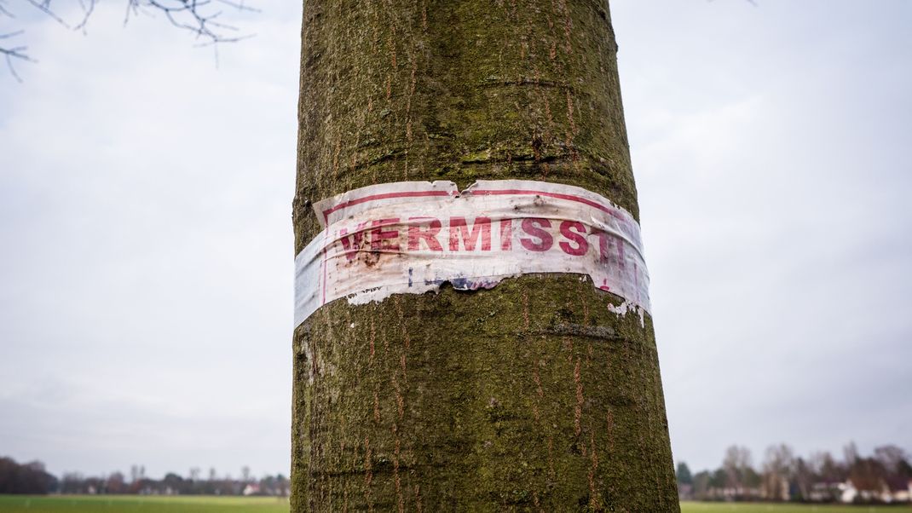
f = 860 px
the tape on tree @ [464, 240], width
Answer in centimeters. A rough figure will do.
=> roughly 8 cm
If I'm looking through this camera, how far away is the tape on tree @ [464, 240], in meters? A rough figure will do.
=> roughly 0.66 m
